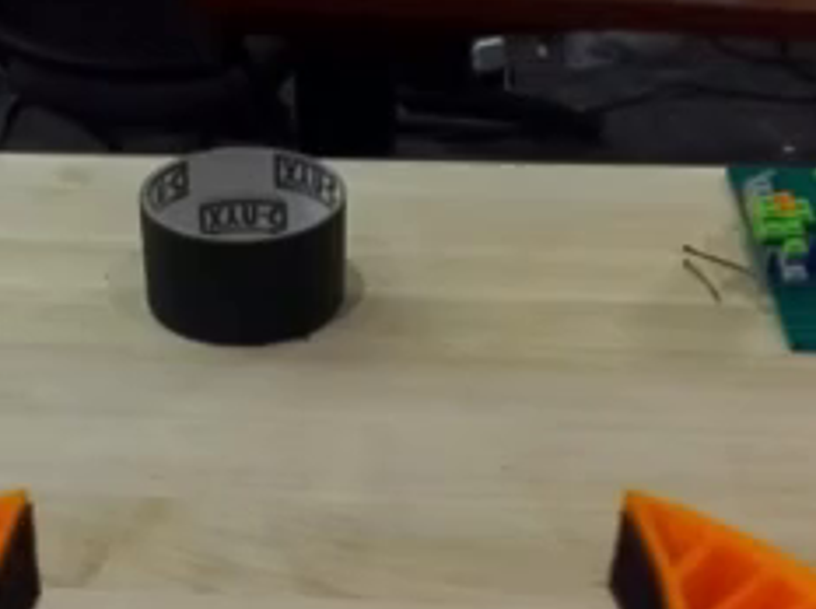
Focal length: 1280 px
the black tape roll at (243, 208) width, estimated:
7.9cm
